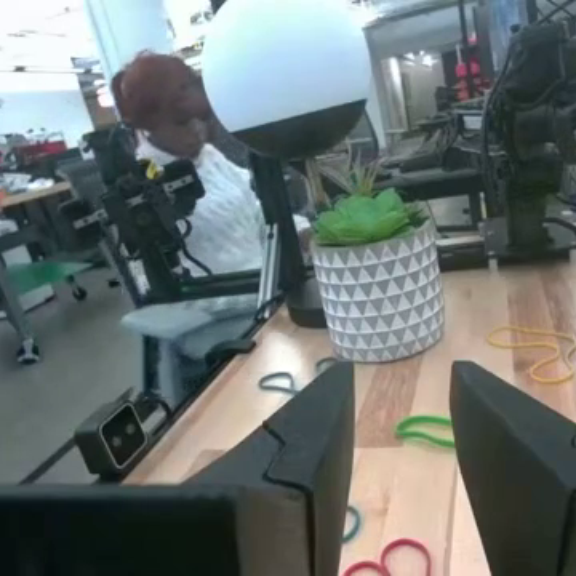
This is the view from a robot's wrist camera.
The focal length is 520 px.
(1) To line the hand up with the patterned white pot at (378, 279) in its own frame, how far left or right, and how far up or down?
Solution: Aligning the claw with the patterned white pot at (378, 279) in the gripper frame takes 1.2 cm right and 11.1 cm down.
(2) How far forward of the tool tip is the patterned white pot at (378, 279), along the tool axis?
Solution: Depth-wise, along the approach, the patterned white pot at (378, 279) lies in front of the fingers by 38.2 cm.
